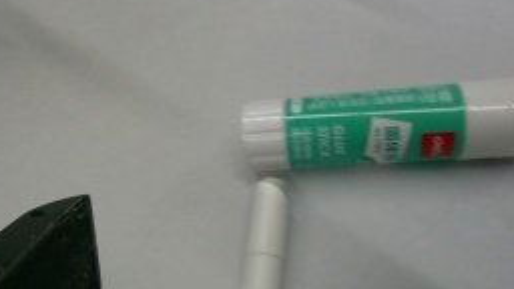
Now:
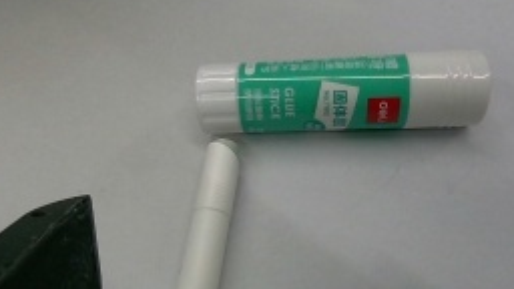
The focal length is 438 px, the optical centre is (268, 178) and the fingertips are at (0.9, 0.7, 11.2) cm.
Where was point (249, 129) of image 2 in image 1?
[298, 166]
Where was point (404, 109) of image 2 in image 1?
[459, 142]
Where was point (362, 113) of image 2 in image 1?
[415, 148]
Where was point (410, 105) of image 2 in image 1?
[466, 138]
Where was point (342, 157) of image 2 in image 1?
[395, 191]
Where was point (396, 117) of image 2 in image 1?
[451, 150]
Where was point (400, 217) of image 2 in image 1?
[458, 255]
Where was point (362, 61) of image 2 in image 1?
[413, 93]
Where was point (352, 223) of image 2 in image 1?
[408, 262]
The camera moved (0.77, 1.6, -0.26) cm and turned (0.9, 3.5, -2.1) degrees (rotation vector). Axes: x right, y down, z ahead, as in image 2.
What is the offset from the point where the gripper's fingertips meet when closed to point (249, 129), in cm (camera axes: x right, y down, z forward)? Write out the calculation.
Same point in image 1: (298, 166)
Lens distortion: small
Without the rotation = (298, 166) rotated by (-0.9, -3.5, 2.1) degrees = (271, 174)
Shift in y = 174 − 129 = 45 px
Pixels from centre = 174 − 178 = -4 px
Depth = (focal length × move down − pixels from centre × move ahead) ÷ shift = (438 × 1.6 − (-4) × (-0.26)) ÷ 45 = (700.8 − 1.04) ÷ 45 = 699.76 ÷ 45 = 15.6 cm
Right of the camera = (x − centre x) × depth ÷ focal length = (249 − 268) × 15.6 ÷ 438 = -0.7 cm
Down from the camera = (y − centre y) × depth ÷ focal length = (129 − 178) × 15.6 ÷ 438 = -1.7 cm
Offset = (right, down, depth) − fingertips = (-0.7, -1.7, 15.6) − (0.9, 0.7, 11.2) = (-1.6, -2.4, 4.4) cm
Between the fingers? no
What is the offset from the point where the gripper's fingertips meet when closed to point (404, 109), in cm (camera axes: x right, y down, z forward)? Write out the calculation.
Same point in image 1: (459, 142)
Lens distortion: small
Without the rotation = (459, 142) rotated by (-0.9, -3.5, 2.1) degrees = (429, 156)
Shift in y = 156 − 109 = 47 px
Pixels from centre = 156 − 178 = -22 px
Depth = (focal length × move down − pixels from centre × move ahead) ÷ shift = (438 × 1.6 − (-22) × (-0.26)) ÷ 47 = (700.8 − 5.72) ÷ 47 = 695.08 ÷ 47 = 14.8 cm
Right of the camera = (x − centre x) × depth ÷ focal length = (404 − 268) × 14.8 ÷ 438 = 4.6 cm
Down from the camera = (y − centre y) × depth ÷ focal length = (109 − 178) × 14.8 ÷ 438 = -2.3 cm
Offset = (right, down, depth) − fingertips = (4.6, -2.3, 14.8) − (0.9, 0.7, 11.2) = (3.7, -3.0, 3.6) cm
Between the fingers? no
